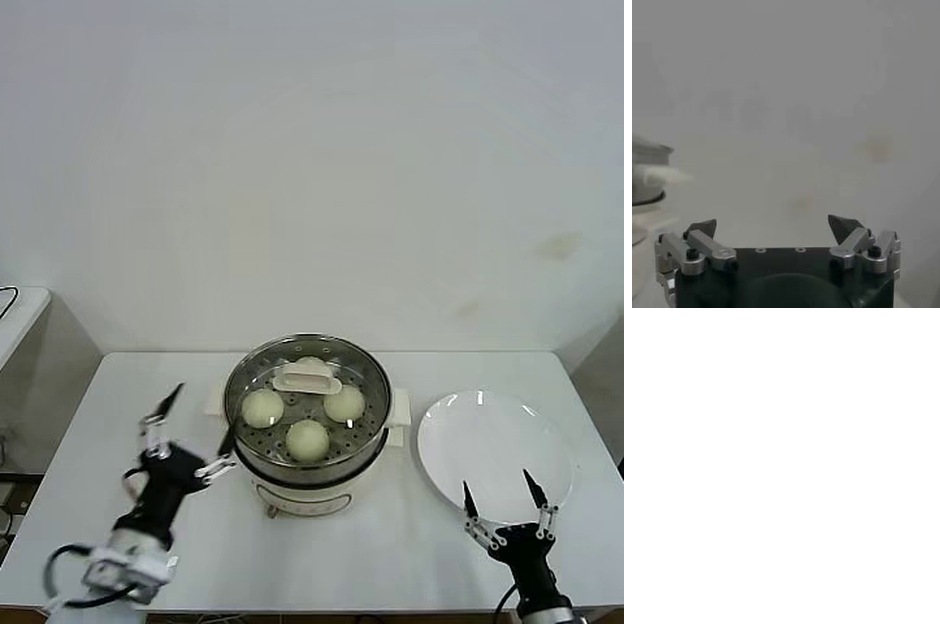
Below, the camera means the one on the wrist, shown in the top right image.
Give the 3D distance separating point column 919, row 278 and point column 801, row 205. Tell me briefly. My estimate is 13.7 inches.
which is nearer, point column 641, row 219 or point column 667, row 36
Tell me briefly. point column 641, row 219
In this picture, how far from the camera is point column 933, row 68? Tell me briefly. 28.7 inches, roughly.
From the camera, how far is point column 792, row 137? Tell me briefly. It's about 27.4 inches away.
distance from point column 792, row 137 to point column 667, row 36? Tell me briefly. About 16.3 inches.
